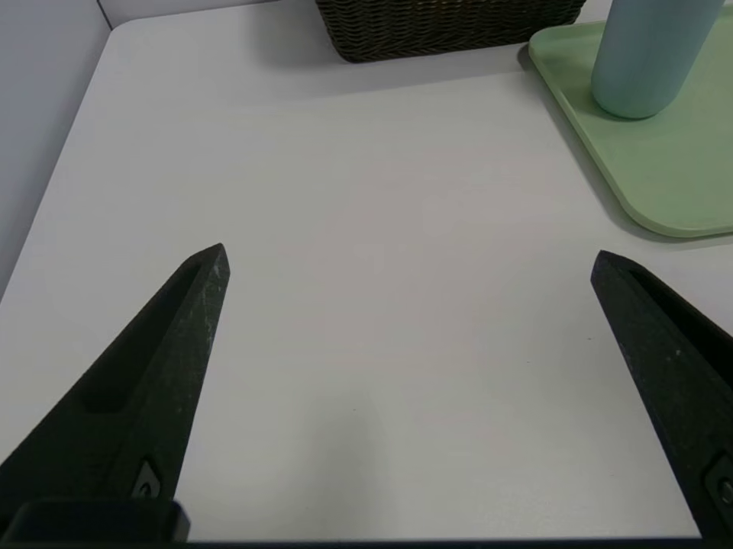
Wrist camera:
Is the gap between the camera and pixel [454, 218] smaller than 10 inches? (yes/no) No.
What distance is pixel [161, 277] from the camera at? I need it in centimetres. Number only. 33.5
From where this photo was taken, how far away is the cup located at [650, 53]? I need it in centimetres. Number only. 34.5
